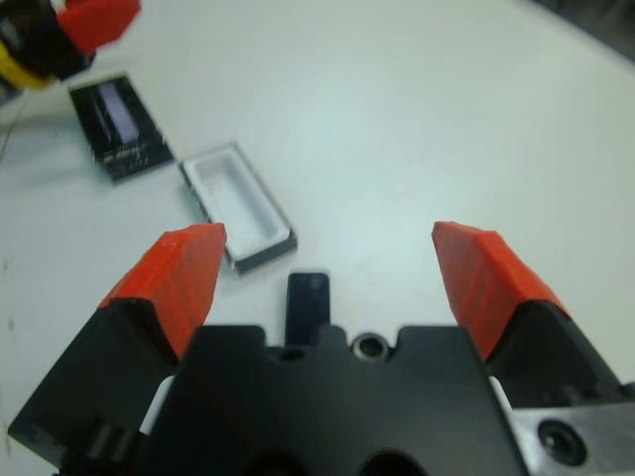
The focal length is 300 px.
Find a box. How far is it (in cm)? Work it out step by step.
Pixel: (235, 207)
Opposite edges: (209, 220), (267, 189)
Span in pixels = √((267 - 209)² + (220 - 189)²) = 66 px
Real span ≈ 4.6 cm
Depth = focal length × real span / span in pixels = 300 × 4.6 / 66 = 20.9 cm
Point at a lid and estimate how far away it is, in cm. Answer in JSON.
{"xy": [117, 125], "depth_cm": 23.7}
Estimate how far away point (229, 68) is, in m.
0.32
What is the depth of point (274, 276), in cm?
20.8
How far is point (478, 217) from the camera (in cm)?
24.3
